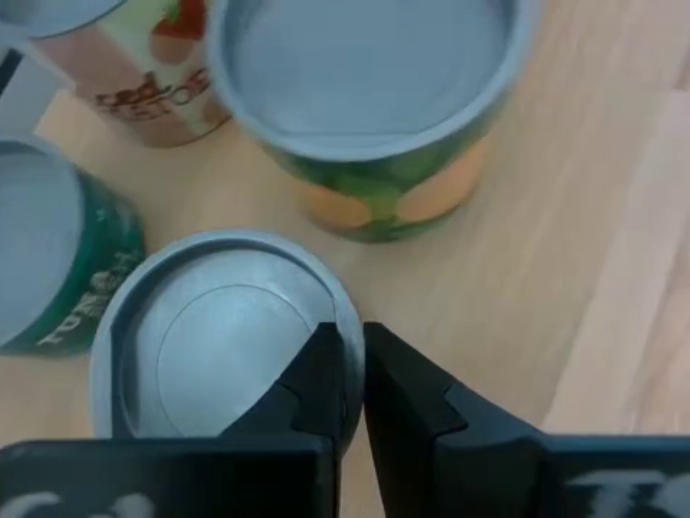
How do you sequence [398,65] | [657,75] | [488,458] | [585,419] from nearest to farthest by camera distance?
[488,458], [398,65], [585,419], [657,75]

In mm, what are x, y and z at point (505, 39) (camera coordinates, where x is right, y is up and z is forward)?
(28, 39, 86)

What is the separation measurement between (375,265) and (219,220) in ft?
0.17

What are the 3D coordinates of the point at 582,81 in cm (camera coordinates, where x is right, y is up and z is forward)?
(7.0, 5.2, 14.3)

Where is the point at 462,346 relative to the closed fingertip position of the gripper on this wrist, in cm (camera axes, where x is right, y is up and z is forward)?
(3.0, -0.3, 2.0)

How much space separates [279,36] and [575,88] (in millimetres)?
95

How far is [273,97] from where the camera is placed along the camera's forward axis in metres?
0.09

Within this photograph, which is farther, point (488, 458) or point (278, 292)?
point (278, 292)

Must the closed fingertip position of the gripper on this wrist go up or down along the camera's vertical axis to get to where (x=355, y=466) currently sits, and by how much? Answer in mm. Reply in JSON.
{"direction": "down", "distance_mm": 36}

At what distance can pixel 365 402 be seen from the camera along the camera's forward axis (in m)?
0.09

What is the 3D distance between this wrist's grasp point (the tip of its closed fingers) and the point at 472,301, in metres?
0.04

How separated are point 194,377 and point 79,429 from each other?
0.212ft

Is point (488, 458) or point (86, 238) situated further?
point (86, 238)

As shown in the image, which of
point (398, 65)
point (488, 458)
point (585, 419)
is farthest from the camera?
point (585, 419)

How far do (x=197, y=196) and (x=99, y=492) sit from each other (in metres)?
0.12

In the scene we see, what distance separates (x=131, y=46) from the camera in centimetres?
10.9

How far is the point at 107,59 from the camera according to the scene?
4.35 inches

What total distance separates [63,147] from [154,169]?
39mm

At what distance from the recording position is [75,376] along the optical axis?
14.1cm

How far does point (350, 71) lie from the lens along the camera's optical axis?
0.09 meters

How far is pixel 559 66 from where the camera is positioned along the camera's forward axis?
0.14 m

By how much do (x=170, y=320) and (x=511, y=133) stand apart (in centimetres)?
10.9

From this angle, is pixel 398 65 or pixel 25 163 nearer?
pixel 398 65

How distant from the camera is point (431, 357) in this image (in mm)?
130

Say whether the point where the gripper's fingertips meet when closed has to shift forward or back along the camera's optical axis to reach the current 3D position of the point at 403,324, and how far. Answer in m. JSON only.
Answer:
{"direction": "forward", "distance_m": 0.023}

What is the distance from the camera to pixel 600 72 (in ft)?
0.47

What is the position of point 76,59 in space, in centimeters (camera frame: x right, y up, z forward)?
(-6.6, 4.9, 10.9)
